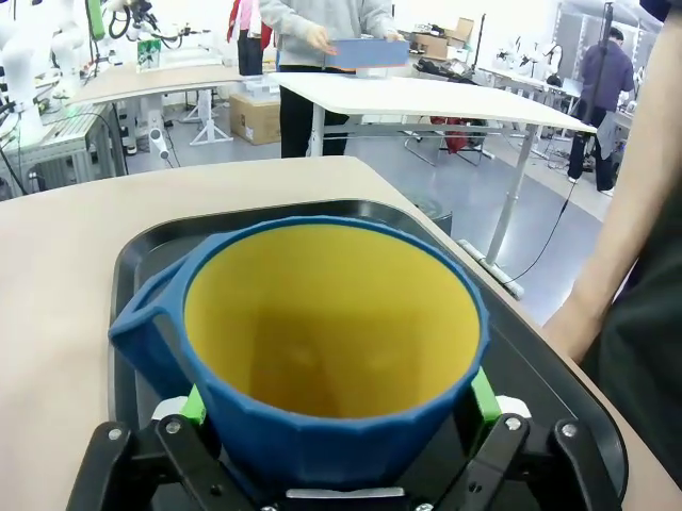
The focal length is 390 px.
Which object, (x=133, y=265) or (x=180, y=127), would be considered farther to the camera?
(x=180, y=127)

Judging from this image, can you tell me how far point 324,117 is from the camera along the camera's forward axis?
3.483ft

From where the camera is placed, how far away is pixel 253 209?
0.34 m

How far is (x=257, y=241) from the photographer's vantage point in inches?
4.54

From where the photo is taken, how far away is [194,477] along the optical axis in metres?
0.07

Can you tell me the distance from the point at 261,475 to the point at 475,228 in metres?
2.38

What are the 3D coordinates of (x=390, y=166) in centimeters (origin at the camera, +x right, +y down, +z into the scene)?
(38.6, -79.1, 297.7)

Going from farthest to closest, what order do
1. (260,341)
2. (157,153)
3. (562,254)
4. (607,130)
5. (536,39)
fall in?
1. (536,39)
2. (607,130)
3. (562,254)
4. (157,153)
5. (260,341)

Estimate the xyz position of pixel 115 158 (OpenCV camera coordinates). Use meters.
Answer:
(-1.133, -0.541, 1.643)

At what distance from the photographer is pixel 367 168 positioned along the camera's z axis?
0.49 meters

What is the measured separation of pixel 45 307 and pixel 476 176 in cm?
322.4

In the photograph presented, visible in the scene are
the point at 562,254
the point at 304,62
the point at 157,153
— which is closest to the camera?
the point at 157,153

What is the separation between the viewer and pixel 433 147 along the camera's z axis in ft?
11.49

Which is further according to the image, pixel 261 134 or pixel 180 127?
pixel 180 127

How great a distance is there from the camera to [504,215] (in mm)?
1741

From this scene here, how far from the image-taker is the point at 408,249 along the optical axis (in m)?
0.12

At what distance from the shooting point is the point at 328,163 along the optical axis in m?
0.50

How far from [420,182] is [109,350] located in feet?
8.99

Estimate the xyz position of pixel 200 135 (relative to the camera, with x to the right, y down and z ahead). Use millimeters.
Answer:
(-1174, -1085, 2933)

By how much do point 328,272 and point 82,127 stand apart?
1.48 meters

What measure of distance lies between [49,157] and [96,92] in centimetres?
27.4

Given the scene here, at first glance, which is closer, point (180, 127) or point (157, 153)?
point (157, 153)

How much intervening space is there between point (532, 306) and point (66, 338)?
1.84 metres
